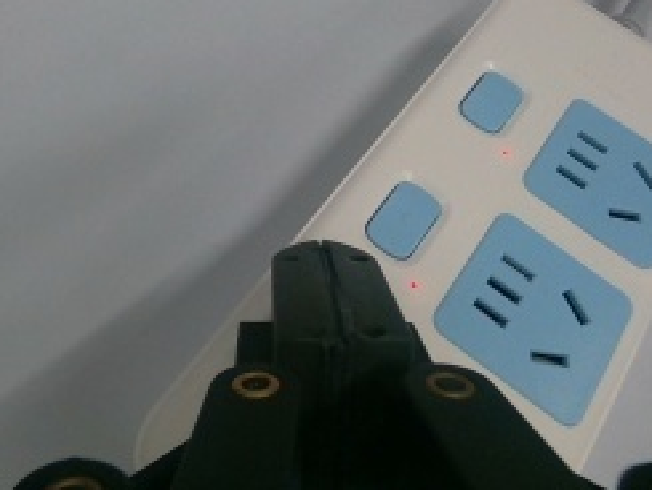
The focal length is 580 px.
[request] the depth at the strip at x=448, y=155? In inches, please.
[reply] 5.1 inches
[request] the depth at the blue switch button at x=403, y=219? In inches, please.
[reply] 4.8 inches
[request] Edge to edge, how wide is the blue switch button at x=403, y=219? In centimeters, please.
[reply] 1.2 centimeters
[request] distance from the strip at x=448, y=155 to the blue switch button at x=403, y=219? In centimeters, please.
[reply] 2.1 centimeters
